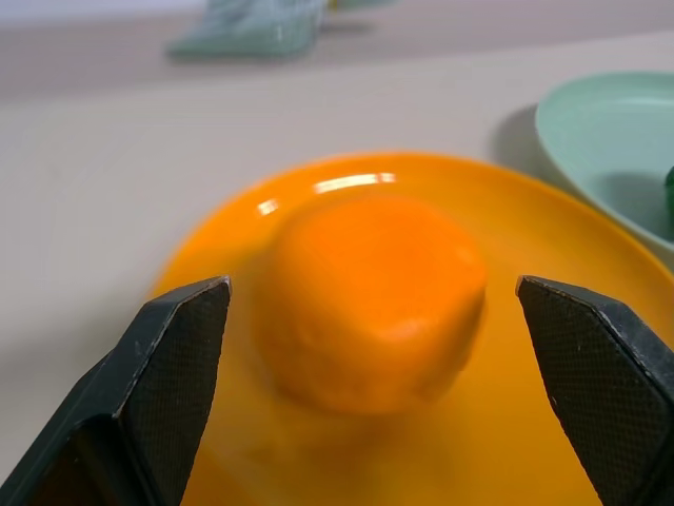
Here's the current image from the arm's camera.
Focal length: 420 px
how far between the smooth orange-yellow toy ball seen at (370, 299) and the spot at (492, 137)
Options: 9.3 cm | 20.2 cm

20.2 cm

For this image, determine the depth of the spot at (605, 259).
Options: 8.0 cm | 37.8 cm | 17.4 cm | 3.7 cm

17.4 cm

Tell me how far into the scene the smooth orange-yellow toy ball seen at (370, 299) sits, measured from the camera.
Options: 30.5 cm | 14.0 cm | 9.5 cm | 20.7 cm

9.5 cm

How far back from the lens is the spot at (568, 300)?
Options: 3.6 cm | 12.2 cm | 8.1 cm | 5.4 cm

8.1 cm

Tell me which of the spot at (476, 192) and the spot at (492, 137) sits nearer to the lens.
Options: the spot at (476, 192) | the spot at (492, 137)

the spot at (476, 192)

